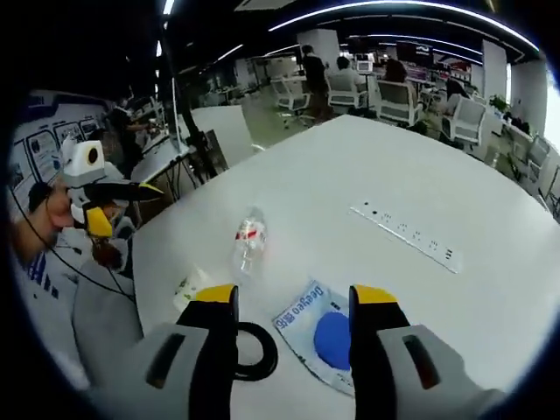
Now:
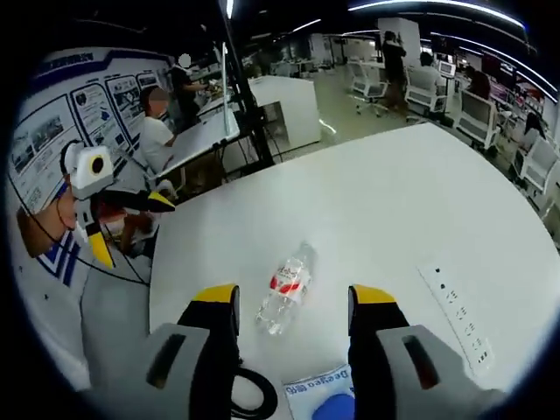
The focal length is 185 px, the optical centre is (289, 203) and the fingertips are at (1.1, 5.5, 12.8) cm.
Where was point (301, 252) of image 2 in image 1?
[253, 214]
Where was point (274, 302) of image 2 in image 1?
[240, 248]
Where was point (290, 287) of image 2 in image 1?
[250, 234]
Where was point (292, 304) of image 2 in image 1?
[255, 246]
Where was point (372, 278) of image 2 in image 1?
[318, 227]
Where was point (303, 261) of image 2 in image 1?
[255, 217]
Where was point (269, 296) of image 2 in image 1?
[236, 246]
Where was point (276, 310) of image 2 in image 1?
[243, 253]
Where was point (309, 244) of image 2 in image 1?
[258, 207]
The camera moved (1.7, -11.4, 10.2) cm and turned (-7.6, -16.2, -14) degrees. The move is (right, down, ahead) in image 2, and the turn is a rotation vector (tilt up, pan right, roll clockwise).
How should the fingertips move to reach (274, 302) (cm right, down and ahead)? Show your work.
Same point in image 1: (240, 248)
Lens distortion: too large to triangulate
Estimated depth ≈ 23.3 cm
Right of the camera ≈ -2.2 cm
Down from the camera ≈ 13.9 cm
From the fingertips = (right, down, depth) - fingertips = (-2.2, 13.9, 23.3) - (1.1, 5.5, 12.8) = (-3.3, 8.4, 10.5) cm
If I closed now, would that point be between the fingertips? no
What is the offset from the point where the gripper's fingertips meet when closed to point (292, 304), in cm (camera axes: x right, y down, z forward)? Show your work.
Same point in image 1: (255, 246)
Lens distortion: too large to triangulate
Estimated depth ≈ 23.6 cm
Right of the camera ≈ 0.4 cm
Down from the camera ≈ 14.3 cm
From the fingertips = (right, down, depth) - fingertips = (0.4, 14.3, 23.6) - (1.1, 5.5, 12.8) = (-0.7, 8.8, 10.8) cm
If I closed now, would that point be between the fingertips? no
